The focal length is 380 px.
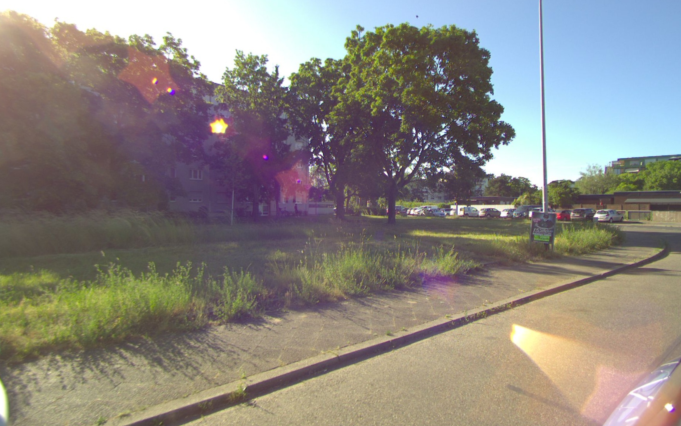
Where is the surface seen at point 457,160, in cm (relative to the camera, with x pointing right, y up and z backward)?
(699, 303, -2317)

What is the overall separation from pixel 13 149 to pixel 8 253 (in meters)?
13.2

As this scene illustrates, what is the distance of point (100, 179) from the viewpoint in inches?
926

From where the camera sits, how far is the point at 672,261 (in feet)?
36.4

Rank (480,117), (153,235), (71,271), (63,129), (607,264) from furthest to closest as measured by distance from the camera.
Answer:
(480,117)
(63,129)
(153,235)
(607,264)
(71,271)

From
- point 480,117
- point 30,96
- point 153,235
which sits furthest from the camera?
point 480,117

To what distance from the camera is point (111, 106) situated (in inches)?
896

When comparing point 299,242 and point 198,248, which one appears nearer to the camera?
point 198,248

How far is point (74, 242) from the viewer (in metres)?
10.8

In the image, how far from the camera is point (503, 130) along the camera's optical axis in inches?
936

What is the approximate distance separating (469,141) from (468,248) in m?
12.2

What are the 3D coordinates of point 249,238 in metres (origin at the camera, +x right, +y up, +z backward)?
(-3.30, -0.89, -14.00)

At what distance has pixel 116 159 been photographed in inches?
1136

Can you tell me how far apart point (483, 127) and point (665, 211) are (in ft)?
111

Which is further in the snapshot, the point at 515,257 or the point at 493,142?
the point at 493,142

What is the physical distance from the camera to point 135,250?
421 inches

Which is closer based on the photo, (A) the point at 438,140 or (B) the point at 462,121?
(A) the point at 438,140

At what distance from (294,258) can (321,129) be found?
32.6m

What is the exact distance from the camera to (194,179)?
152ft

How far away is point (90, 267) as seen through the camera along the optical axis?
7.67m

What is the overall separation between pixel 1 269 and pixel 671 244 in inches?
919

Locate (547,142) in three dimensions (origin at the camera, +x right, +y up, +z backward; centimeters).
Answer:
(624, 203, -1167)

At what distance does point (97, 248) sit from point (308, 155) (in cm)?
2674
